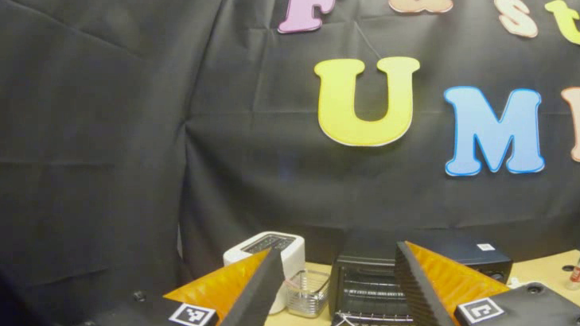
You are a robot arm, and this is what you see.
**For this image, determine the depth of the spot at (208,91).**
93.4 centimeters, roughly.

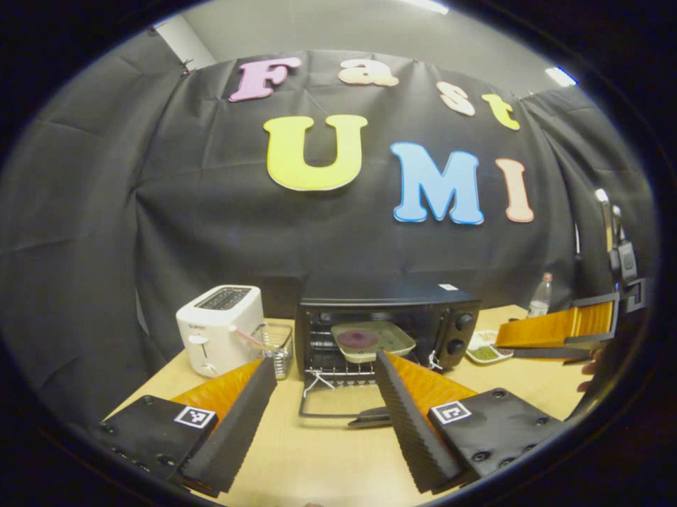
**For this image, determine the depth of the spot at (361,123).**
66.2 centimeters, roughly.

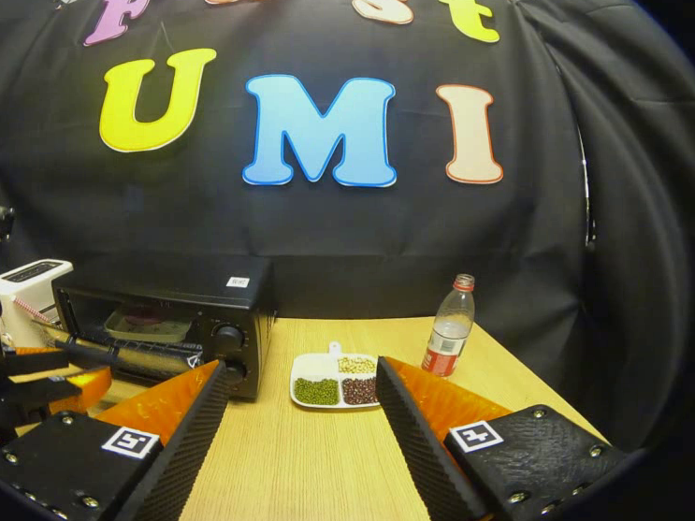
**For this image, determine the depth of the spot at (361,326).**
68.1 centimeters, roughly.

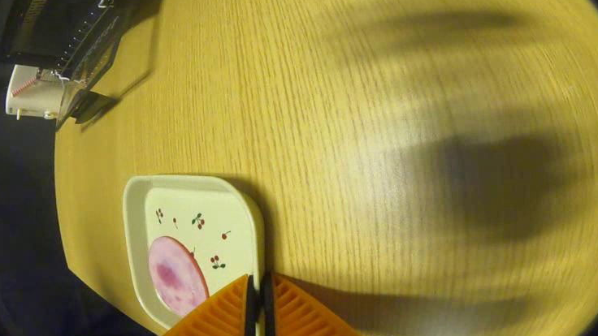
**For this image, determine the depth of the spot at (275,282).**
12.8 centimeters, roughly.

